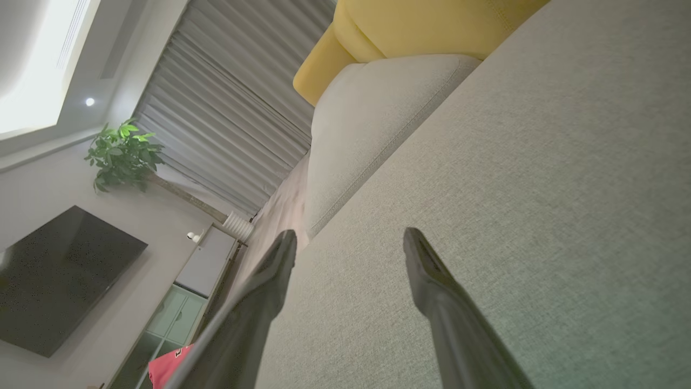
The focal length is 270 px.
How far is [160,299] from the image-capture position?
2.100 metres

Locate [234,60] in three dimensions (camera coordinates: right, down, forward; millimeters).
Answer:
(-1389, -1938, 3248)

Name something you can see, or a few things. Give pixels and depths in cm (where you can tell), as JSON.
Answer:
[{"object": "TV", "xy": [60, 275], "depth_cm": 193.5}, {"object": "garment", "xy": [168, 364]}, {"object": "plant", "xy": [121, 154], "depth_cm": 285.4}]

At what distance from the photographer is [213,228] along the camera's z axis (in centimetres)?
304.5

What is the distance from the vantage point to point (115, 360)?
1.909 metres

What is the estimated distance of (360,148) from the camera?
0.623 metres

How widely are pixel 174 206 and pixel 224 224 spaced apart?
2.194 ft

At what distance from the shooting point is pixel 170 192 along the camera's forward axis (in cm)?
338.0

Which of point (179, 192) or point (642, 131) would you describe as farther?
point (179, 192)

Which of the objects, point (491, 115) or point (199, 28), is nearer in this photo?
point (491, 115)

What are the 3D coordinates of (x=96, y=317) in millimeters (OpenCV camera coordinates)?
(-1963, 793, 2007)

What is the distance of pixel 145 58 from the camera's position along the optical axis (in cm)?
309.5

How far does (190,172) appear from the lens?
389.5 cm

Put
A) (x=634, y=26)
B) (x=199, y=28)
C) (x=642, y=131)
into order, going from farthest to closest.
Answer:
(x=199, y=28), (x=634, y=26), (x=642, y=131)

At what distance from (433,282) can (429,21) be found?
73.3cm

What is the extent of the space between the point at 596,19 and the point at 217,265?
3.002 m

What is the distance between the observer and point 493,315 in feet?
0.504

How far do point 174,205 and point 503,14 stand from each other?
373.4 centimetres
